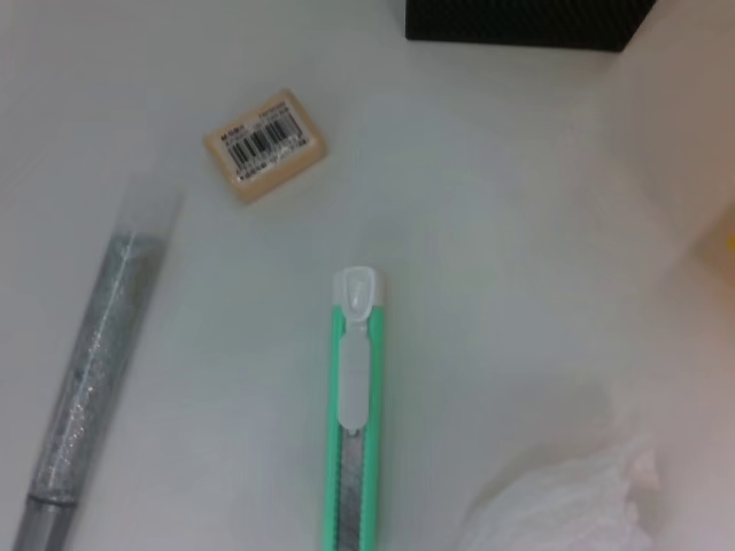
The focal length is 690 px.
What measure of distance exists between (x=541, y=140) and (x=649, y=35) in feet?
0.165

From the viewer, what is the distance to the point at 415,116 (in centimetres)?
22.3

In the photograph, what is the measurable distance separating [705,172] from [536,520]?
0.118 m

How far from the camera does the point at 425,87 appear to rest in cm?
22.5

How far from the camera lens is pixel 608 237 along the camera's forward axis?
8.47 inches

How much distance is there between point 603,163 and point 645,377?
6.7cm

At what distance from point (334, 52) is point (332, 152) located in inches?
1.33

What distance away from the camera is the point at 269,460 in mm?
205

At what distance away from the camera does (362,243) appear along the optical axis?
0.708 feet

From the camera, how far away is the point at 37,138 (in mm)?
223

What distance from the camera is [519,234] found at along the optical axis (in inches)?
8.49

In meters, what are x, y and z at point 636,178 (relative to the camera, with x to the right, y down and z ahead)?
(0.081, -0.031, 0.218)

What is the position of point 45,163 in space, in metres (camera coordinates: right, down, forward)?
(-0.104, -0.036, 0.221)

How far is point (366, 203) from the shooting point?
218mm

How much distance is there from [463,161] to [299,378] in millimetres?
85

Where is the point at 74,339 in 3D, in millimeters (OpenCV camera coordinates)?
(-91, 19, 212)

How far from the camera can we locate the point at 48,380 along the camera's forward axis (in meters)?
0.209

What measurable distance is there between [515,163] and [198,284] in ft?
0.347
